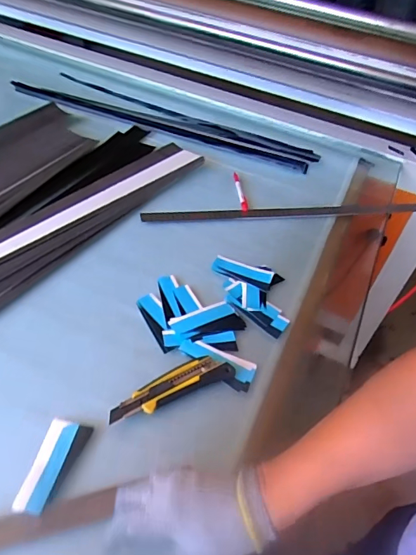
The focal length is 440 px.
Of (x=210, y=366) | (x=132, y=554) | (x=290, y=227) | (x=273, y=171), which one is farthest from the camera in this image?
(x=273, y=171)

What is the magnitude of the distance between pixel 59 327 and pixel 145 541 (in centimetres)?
33.5

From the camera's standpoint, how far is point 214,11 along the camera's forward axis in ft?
3.725

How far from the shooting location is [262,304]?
2.223 feet

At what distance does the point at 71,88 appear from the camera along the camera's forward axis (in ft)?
4.245

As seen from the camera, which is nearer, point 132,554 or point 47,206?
point 132,554

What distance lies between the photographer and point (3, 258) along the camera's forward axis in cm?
67.0

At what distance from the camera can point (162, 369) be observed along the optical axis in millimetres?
575

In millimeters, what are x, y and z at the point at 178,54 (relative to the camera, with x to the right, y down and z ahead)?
(-80, -607, 1196)

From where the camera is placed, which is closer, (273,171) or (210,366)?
(210,366)

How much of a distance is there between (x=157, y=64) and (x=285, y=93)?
0.401 m

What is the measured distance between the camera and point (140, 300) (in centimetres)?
65.5

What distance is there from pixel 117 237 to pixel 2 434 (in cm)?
35.4

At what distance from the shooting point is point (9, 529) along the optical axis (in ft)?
1.382

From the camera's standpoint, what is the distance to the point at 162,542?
359 mm

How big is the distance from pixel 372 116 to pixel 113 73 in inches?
30.12

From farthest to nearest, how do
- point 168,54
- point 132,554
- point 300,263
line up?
1. point 168,54
2. point 300,263
3. point 132,554

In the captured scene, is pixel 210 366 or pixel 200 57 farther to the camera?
pixel 200 57

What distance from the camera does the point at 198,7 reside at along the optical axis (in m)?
1.152

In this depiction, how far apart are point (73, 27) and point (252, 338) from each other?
1163mm

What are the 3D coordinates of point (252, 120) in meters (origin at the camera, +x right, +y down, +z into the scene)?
(0.118, -0.412, 1.157)

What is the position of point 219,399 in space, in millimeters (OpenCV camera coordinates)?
(15, 152, 551)

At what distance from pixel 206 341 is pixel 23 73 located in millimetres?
1317
